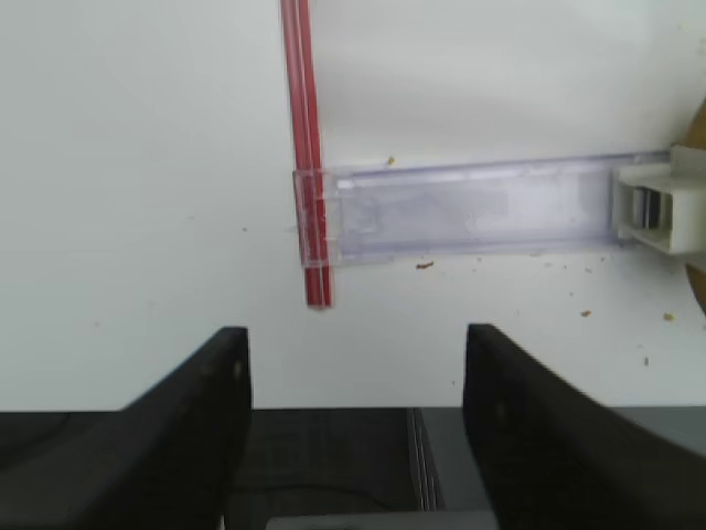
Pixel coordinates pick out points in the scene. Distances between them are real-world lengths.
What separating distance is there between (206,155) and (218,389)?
0.14 meters

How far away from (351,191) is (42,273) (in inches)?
5.45

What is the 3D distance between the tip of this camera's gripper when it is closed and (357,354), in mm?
114

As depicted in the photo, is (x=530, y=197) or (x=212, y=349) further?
(x=530, y=197)

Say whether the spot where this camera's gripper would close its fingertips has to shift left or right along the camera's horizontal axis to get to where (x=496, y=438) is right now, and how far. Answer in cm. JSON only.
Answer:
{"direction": "right", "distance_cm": 2.5}

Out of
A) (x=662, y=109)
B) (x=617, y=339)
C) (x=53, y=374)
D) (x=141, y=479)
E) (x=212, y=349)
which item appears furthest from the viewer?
(x=53, y=374)

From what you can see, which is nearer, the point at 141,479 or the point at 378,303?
the point at 141,479

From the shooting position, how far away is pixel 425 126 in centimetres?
20.8

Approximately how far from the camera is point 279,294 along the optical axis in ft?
0.75

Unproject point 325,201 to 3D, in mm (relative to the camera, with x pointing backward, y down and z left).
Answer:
(-217, -15, 11)

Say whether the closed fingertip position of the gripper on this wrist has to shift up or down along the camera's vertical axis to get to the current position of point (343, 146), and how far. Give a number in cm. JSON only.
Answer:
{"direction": "up", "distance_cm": 6.5}

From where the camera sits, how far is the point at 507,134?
0.21 metres

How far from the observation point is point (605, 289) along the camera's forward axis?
0.22 m

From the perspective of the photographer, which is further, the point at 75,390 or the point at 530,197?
the point at 75,390

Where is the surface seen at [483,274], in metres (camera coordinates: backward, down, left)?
(-0.220, 0.014, -0.053)

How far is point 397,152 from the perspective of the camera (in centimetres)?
21.1

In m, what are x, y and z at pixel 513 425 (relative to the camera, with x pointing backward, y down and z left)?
(-0.089, 0.031, -0.026)

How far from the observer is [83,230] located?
0.23 meters

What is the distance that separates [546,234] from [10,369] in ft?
0.79

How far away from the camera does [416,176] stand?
212mm

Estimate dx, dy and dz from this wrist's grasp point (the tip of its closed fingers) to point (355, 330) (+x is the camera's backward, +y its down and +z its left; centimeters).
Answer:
(-10.9, 1.1, 0.0)

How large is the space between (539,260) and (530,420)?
144 mm

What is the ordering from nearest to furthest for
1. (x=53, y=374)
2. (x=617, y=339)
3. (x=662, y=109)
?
(x=662, y=109) → (x=617, y=339) → (x=53, y=374)

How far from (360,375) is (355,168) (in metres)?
0.09

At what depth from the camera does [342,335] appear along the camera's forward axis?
231mm

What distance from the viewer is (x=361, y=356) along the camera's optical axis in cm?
23.2

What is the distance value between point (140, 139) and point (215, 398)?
153mm
